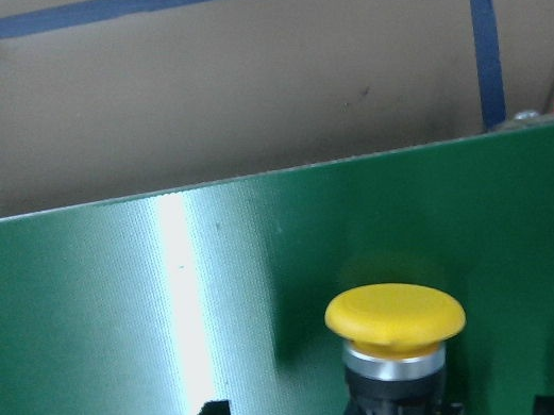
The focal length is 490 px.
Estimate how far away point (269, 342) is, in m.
0.17
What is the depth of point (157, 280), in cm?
16.8
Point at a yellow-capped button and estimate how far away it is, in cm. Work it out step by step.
Pixel: (396, 321)
Edges: (325, 321), (465, 321)
Size in pixels = 465 − 325 = 140 px
Physical size ≈ 4.2 cm
Depth = focal length × physical size ÷ size in pixels = 490 × 4.2 ÷ 140 = 14.7 cm
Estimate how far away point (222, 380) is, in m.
0.17
